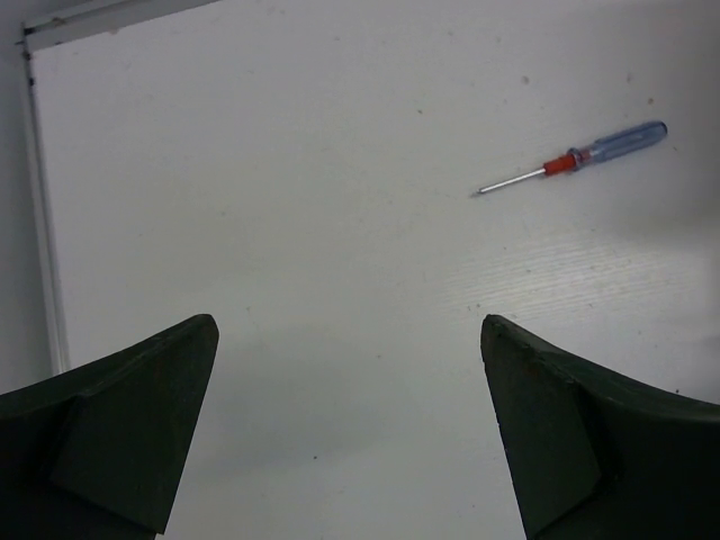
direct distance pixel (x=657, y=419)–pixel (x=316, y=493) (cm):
35.8
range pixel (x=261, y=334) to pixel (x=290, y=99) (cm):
22.1
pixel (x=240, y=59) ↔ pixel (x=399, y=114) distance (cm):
16.8
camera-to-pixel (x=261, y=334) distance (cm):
39.0
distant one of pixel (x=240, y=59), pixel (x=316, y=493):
pixel (x=240, y=59)
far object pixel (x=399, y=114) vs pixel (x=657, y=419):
pixel (x=399, y=114)
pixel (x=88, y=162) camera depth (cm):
43.0
